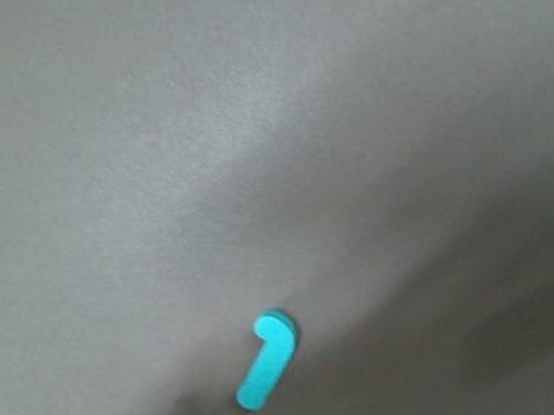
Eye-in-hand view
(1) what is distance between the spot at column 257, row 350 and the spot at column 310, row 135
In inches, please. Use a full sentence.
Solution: The distance of the spot at column 257, row 350 from the spot at column 310, row 135 is about 2.9 in.
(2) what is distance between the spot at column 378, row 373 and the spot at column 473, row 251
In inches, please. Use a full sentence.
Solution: The distance of the spot at column 378, row 373 from the spot at column 473, row 251 is about 2.1 in.
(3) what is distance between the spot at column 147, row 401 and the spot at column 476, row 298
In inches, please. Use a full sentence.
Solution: The distance of the spot at column 147, row 401 from the spot at column 476, row 298 is about 4.7 in.
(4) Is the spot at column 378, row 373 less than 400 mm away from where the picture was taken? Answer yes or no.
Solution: Yes
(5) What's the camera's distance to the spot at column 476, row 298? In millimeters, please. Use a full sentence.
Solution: In this image, the depth of the spot at column 476, row 298 is roughly 167 mm.
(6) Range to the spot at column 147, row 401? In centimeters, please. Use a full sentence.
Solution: The z-distance from the camera to the spot at column 147, row 401 is 17.9 cm.
